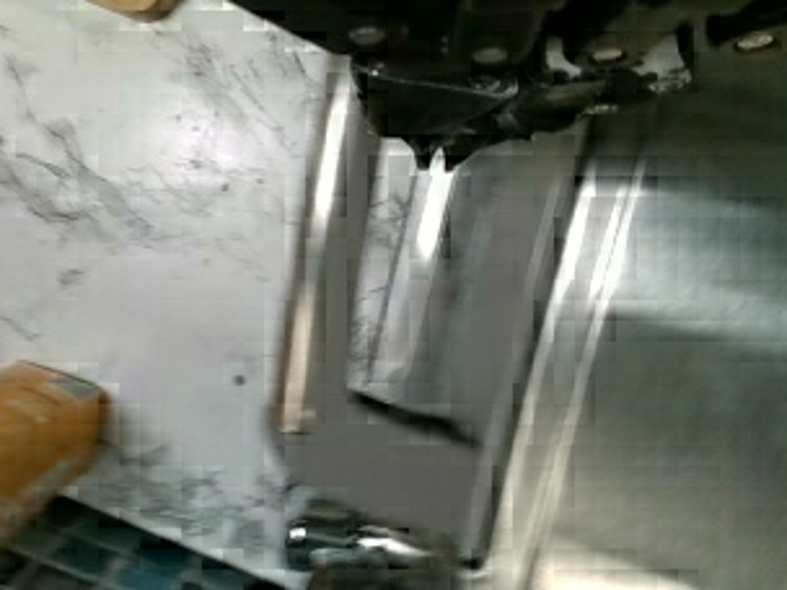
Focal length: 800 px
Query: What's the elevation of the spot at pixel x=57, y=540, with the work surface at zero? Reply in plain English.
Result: Its height is 1.0 in.
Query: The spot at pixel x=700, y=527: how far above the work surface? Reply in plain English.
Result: It's 7.3 in up.
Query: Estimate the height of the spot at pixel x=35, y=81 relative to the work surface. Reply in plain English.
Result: It's 0.0 in up.
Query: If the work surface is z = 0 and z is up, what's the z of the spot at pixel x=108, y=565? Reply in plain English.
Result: It's 1.1 in up.
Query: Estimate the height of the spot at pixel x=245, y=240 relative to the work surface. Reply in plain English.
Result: It's 0.0 in up.
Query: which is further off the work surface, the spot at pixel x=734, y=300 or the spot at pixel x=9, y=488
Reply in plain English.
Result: It's the spot at pixel x=734, y=300.
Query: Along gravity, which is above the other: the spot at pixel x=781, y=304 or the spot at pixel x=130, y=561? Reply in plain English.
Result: It's the spot at pixel x=781, y=304.
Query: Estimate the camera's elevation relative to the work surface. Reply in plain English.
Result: It's 16.0 in up.
